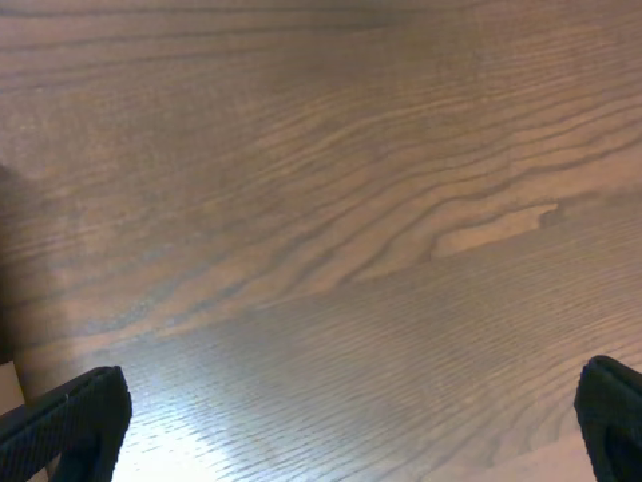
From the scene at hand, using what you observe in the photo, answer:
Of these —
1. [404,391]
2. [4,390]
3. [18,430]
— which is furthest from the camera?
[404,391]

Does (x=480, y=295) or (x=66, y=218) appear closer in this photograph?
(x=66, y=218)

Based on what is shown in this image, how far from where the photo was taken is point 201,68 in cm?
32.6

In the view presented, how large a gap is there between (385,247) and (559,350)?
17.8 centimetres

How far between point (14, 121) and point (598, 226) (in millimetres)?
467

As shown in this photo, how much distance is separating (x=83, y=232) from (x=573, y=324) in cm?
39.7

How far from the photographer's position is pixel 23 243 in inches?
12.13

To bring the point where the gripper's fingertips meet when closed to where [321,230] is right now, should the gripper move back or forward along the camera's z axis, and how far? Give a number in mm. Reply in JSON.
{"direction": "forward", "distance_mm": 241}

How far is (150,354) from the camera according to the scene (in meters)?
0.318

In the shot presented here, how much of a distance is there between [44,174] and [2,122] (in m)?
0.045

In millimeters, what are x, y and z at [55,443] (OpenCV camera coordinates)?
(-41, 31, 68)

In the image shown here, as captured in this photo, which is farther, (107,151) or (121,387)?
(107,151)

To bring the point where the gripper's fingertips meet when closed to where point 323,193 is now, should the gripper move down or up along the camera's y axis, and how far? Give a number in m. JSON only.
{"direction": "up", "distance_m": 0.071}

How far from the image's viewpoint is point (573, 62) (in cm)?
36.8

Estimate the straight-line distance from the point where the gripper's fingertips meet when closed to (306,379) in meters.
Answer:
0.248

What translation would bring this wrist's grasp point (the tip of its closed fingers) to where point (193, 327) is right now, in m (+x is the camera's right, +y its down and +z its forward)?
(-0.097, 0.029, 0.227)

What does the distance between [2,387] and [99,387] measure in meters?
0.273

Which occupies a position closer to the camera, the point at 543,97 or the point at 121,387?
the point at 121,387

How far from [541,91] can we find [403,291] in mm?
210

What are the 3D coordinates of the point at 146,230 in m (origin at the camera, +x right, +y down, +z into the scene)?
(-0.125, -0.007, 0.319)

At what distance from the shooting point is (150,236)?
1.047 feet

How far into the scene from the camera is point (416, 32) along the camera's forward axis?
34.9 cm

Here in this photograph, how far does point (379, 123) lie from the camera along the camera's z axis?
34.4cm

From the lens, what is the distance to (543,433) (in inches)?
14.11

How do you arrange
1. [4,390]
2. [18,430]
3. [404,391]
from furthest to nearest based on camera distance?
1. [404,391]
2. [4,390]
3. [18,430]

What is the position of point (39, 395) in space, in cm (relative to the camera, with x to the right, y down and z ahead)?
(-19.4, 10.7, 30.8)

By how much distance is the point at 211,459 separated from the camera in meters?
0.322
